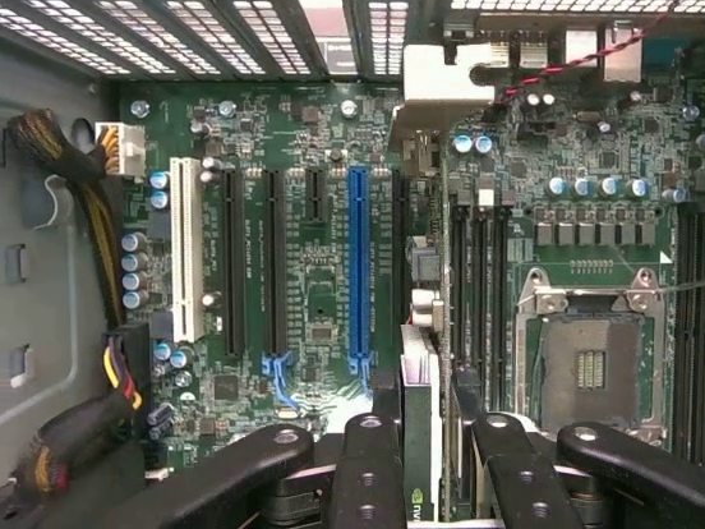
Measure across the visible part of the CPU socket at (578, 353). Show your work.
Actual span: about 7.6 cm
Edge pixels: (516, 353), (663, 355)
Apparent span = sqrt((663 - 516)^2 + (355 - 353)^2) = 147 px
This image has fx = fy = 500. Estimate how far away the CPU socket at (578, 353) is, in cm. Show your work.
Depth = focal length * actual span / apparent span = 500 * 7.6 / 147 = 25.9 cm
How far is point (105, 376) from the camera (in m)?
0.239
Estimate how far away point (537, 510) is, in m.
0.075
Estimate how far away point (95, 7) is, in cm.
15.1
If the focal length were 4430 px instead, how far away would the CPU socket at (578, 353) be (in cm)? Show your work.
Depth = focal length * actual span / apparent span = 4430 * 7.6 / 147 = 229.0 cm
